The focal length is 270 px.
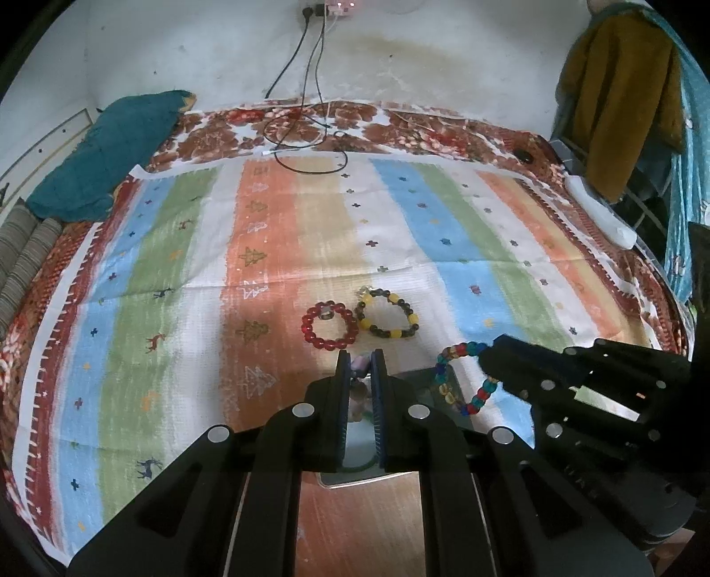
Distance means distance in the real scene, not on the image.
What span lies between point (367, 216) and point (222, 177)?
34.8 centimetres

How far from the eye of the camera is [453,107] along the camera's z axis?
0.88m

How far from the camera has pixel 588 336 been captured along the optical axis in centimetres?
37.8

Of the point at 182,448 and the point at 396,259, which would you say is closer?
the point at 182,448

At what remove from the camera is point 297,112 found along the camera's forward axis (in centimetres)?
75.4

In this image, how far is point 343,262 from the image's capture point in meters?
0.41

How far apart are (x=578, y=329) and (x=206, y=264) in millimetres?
650

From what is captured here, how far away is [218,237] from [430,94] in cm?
94.9

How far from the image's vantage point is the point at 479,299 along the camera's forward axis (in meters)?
0.40

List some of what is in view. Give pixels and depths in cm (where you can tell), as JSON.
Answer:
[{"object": "yellow-and-dark bracelet", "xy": [387, 313]}, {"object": "multicolour bracelet", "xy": [462, 377]}, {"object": "red bracelet", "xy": [329, 326]}, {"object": "cloth", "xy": [444, 249], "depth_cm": 45.7}]

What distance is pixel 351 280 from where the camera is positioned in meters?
0.39

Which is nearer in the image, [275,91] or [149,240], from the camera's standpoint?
[149,240]

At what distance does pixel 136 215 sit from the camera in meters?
0.42

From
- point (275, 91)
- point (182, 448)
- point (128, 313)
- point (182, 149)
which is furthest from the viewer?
point (275, 91)

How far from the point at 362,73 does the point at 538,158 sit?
2.550 feet

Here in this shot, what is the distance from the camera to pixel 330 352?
0.31 meters

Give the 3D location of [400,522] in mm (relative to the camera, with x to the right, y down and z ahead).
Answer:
(39, 221, 191)

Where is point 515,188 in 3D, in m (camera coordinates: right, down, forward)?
(0.501, -0.334, 0.726)
